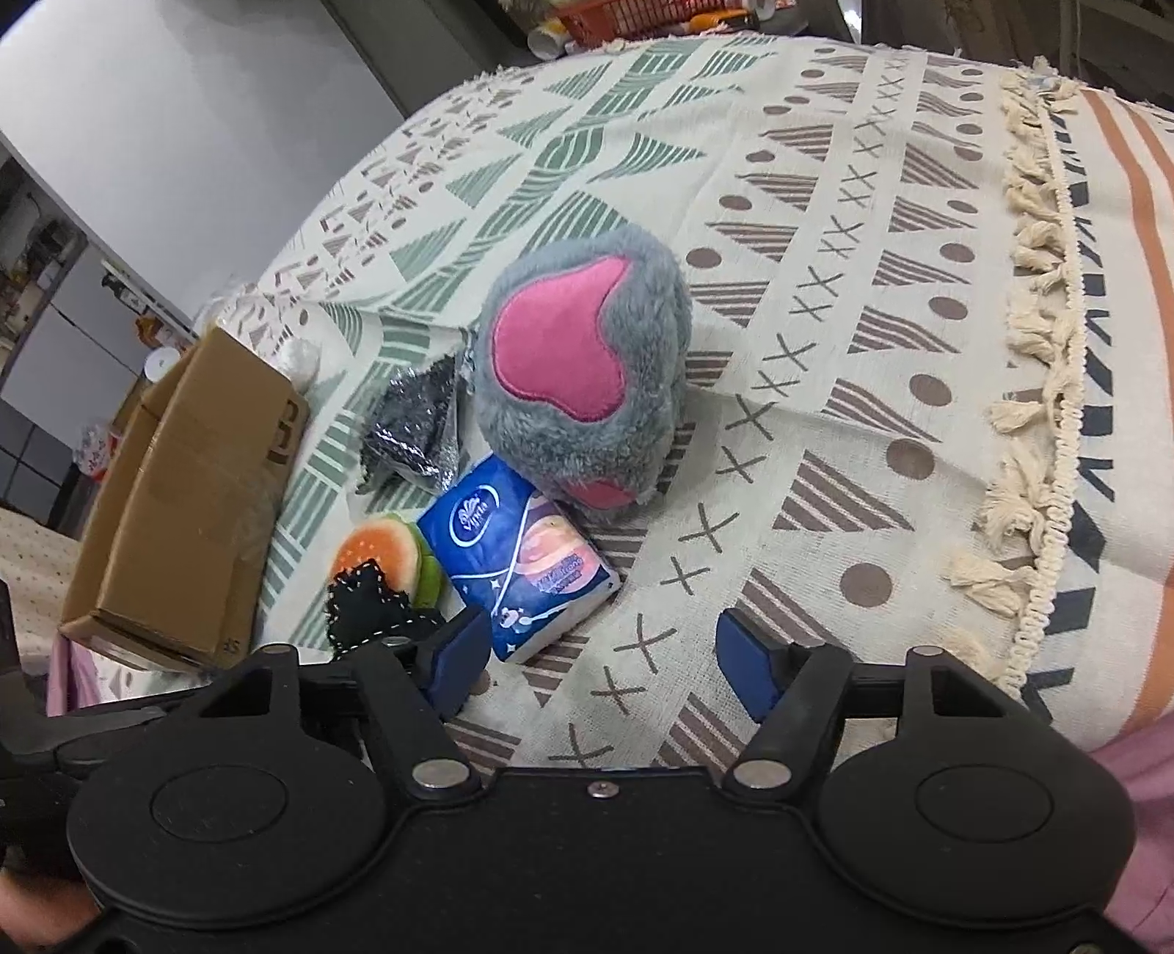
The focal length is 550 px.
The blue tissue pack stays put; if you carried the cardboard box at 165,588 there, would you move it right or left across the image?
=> right
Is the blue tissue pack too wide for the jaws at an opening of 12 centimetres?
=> no
